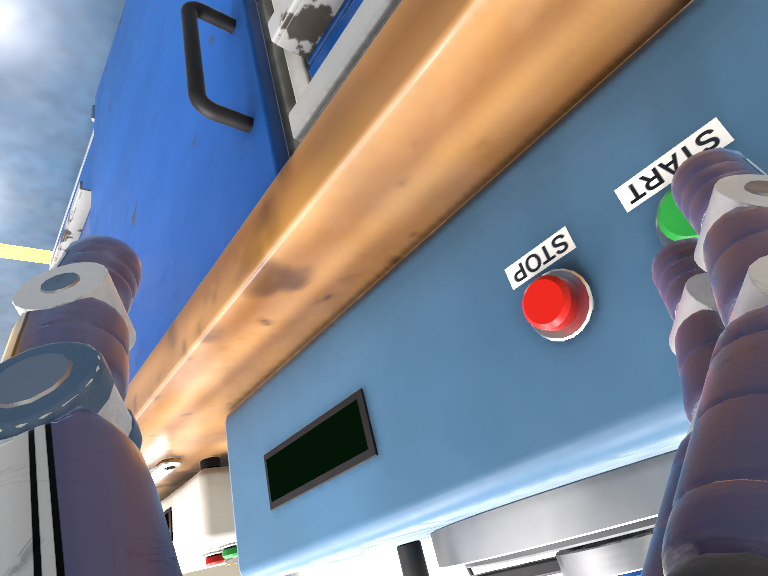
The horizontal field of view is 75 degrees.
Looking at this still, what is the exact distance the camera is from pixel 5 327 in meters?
1.721

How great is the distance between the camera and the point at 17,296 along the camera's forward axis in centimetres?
10.3

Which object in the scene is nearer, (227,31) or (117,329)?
(117,329)

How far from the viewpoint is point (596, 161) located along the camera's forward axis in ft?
0.665

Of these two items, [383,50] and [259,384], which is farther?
[259,384]

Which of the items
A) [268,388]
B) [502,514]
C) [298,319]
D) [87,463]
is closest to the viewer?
[87,463]

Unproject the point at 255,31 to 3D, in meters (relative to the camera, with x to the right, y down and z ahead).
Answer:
(-0.102, -0.204, 0.399)

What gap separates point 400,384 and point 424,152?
0.124 m

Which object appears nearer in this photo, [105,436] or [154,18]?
[105,436]

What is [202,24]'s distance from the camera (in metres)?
0.495

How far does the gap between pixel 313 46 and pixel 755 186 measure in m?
0.306

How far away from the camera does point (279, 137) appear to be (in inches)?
13.54

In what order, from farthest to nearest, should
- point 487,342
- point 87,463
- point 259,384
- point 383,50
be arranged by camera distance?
point 259,384 → point 487,342 → point 383,50 → point 87,463

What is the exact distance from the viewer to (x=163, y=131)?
558 mm

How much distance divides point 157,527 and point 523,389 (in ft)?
0.577

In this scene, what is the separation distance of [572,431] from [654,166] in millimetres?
105

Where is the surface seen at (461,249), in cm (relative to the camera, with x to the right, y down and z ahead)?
(3.9, -1.9, 25.3)

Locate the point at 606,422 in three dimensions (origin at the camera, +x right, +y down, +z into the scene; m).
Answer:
(0.083, 0.050, 0.186)

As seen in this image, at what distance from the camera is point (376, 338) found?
296 millimetres

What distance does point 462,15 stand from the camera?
6.83 inches

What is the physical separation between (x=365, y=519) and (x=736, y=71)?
0.266 m

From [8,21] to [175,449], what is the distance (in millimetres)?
903

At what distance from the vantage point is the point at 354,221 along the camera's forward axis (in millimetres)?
257
